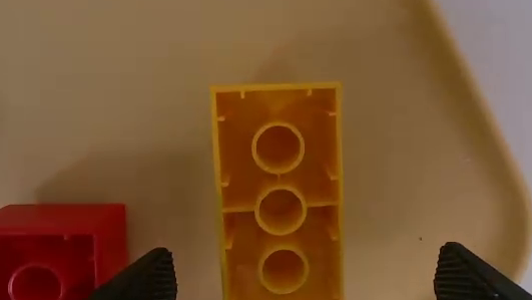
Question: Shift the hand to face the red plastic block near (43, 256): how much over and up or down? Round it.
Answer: Approximately 7 centimeters to the left and 0 centimeters up.

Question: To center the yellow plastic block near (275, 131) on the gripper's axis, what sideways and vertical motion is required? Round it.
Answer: The move is 1 centimeter to the left and 3 centimeters up.

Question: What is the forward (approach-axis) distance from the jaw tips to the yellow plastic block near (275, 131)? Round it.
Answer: About 2 centimeters, forward only.

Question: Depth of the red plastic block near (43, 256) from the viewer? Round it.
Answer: Around 10 centimeters.

